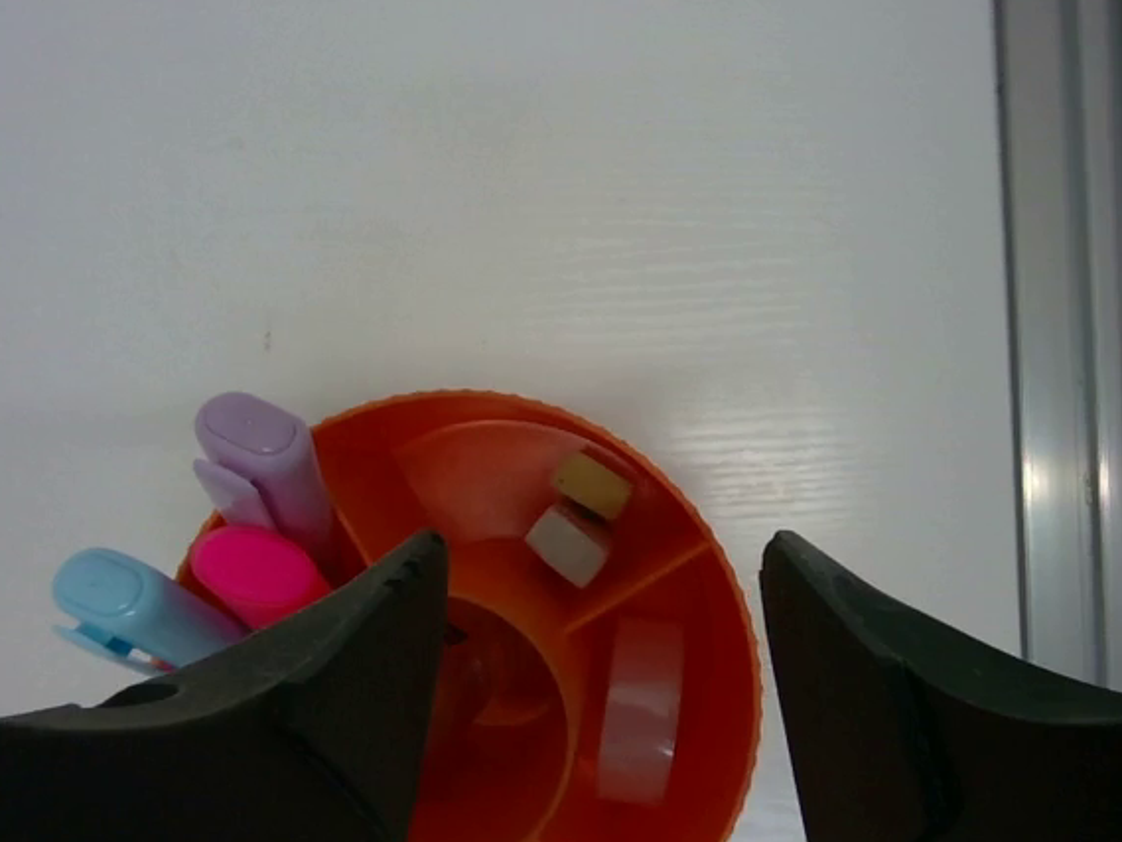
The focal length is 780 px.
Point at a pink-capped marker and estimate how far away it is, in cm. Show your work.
Location: (247, 566)
Opposite edges: (227, 607), (287, 539)
Size in pixels = sqrt((287 - 227)**2 + (607 - 539)**2) = 91 px
Real size ~ 1.8 cm
Depth = focal length * real size / size in pixels = 780 * 1.8 / 91 = 15.4 cm
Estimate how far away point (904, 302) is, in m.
0.28
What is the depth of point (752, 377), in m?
0.28
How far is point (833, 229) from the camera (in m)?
0.28
